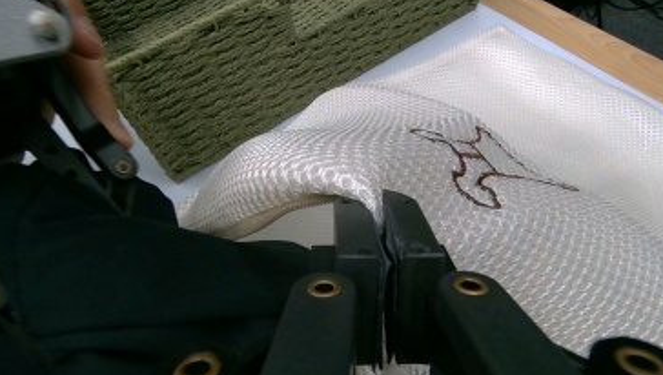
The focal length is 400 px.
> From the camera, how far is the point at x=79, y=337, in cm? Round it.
11 cm
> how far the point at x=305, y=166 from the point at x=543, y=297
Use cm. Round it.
11 cm
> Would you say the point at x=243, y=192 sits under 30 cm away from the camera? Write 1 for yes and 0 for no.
1
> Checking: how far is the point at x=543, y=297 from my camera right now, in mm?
155 mm
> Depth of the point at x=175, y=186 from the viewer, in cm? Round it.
35 cm
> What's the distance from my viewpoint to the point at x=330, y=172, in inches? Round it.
5 in
